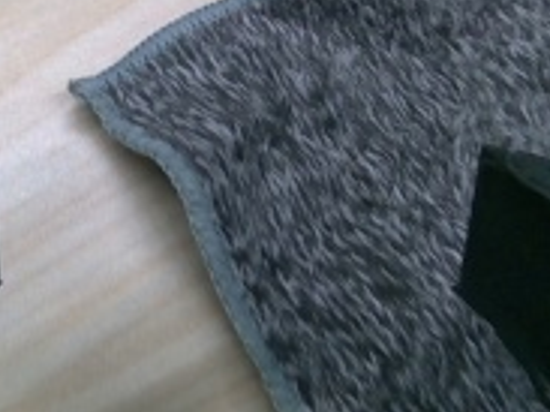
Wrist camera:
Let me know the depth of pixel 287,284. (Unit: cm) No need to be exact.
14
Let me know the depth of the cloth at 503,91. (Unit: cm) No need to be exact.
18
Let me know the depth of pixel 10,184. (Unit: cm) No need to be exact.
14
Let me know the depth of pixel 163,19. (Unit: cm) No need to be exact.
16
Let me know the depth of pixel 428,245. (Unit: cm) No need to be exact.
14
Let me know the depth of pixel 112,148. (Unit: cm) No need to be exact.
14
